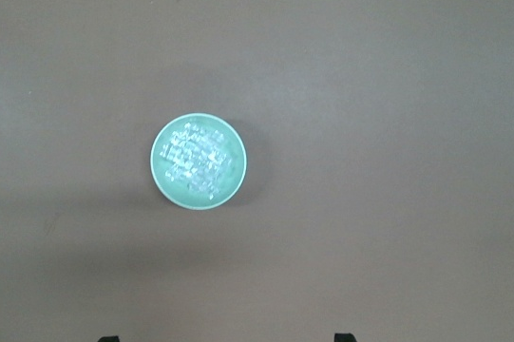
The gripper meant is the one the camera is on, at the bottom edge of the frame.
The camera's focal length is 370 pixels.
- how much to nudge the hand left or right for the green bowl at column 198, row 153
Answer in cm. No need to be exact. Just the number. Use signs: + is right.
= -7
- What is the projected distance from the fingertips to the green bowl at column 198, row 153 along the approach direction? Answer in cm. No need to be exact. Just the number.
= 39
